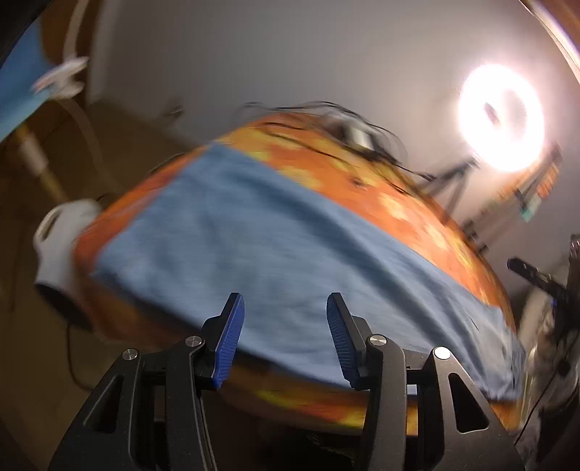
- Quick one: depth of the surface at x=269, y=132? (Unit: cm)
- approx. 38.2 cm
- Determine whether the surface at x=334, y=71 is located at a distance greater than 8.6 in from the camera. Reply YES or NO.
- YES
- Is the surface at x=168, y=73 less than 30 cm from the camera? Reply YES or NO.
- NO
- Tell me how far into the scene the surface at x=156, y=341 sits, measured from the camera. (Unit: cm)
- approx. 13.2 cm
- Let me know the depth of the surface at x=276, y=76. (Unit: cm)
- approx. 50.5 cm
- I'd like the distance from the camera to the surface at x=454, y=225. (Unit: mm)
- approx. 542 mm
